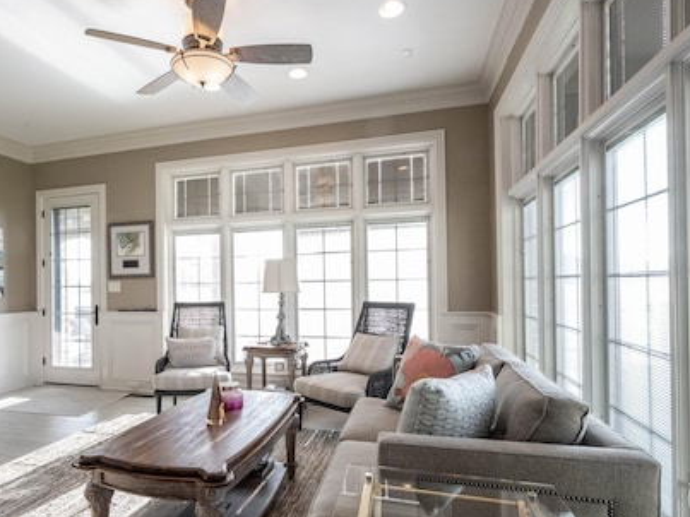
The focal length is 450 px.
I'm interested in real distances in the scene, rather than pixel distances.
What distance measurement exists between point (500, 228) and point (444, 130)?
117 centimetres

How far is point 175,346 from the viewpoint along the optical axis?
4.14m

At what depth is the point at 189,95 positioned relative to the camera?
415 centimetres

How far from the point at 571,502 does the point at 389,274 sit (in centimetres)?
341

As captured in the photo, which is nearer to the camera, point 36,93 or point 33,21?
point 33,21

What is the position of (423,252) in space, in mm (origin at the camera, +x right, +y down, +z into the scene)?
(738, -45, 4741)

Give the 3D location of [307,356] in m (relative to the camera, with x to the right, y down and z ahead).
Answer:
(-0.43, 1.04, 4.63)

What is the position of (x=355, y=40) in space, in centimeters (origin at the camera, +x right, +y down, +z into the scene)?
(3, -161, 350)

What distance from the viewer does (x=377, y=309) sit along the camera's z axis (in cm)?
437

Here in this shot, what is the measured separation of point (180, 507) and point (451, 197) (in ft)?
11.7

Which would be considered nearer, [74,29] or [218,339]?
[74,29]

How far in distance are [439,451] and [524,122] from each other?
3.11m

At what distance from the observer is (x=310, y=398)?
137 inches

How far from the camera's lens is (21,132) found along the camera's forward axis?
4716 mm

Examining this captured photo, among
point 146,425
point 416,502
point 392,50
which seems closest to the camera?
point 416,502

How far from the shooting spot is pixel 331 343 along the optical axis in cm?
482

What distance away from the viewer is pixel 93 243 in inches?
203

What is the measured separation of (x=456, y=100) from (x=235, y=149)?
228 centimetres

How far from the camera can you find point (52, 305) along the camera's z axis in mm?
5178

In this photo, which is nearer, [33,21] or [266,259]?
[33,21]

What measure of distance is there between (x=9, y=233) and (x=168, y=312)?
2212 millimetres

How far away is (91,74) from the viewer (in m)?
3.57

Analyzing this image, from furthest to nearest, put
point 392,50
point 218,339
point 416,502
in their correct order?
point 218,339
point 392,50
point 416,502
